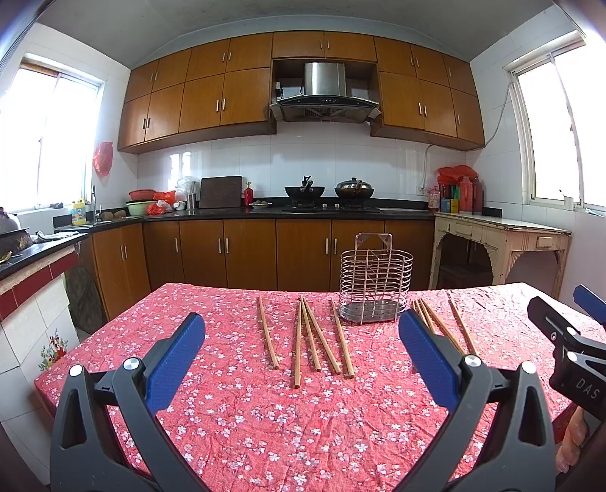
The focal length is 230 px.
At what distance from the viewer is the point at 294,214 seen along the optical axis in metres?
1.541

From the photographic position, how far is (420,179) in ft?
6.594

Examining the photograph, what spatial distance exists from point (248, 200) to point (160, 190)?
3.435 feet

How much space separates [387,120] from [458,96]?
2.894ft

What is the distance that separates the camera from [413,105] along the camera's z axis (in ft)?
5.025

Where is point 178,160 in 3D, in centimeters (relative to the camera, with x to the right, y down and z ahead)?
(-127.0, -87.4, 203.7)

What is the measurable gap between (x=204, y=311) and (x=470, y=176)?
234.1 centimetres

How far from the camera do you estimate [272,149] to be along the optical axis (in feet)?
6.579

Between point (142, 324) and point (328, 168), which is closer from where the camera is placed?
point (142, 324)

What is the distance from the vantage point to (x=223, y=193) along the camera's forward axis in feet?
6.608

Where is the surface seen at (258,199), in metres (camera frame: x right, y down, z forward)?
(-0.395, -0.422, 2.075)

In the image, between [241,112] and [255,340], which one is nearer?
[255,340]

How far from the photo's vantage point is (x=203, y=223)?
156.9cm

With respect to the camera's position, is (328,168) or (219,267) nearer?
(219,267)

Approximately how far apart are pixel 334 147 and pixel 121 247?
77.24 inches

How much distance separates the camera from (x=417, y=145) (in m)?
1.944

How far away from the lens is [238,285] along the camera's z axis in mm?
1659

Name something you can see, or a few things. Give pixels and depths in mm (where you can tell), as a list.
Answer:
- wire utensil basket (375, 280)
- red flowered cloth (265, 416): 213 mm
